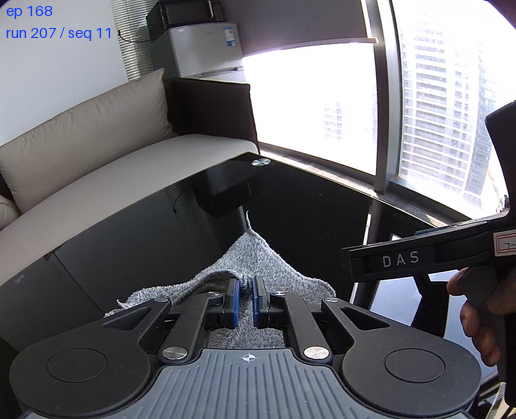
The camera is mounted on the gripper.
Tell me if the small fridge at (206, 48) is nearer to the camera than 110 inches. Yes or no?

yes

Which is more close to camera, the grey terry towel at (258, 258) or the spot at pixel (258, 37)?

the grey terry towel at (258, 258)

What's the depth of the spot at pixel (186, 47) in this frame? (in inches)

roughly 42.6 inches

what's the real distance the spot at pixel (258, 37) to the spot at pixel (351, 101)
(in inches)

roughly 27.2 inches

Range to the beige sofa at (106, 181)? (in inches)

roughly 29.4 inches

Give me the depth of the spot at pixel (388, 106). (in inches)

roughly 33.5 inches

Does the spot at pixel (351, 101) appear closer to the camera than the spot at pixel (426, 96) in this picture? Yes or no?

no

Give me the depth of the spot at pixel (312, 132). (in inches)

roughly 54.2 inches

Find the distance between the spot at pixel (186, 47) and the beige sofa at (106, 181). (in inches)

roughly 37.5 inches

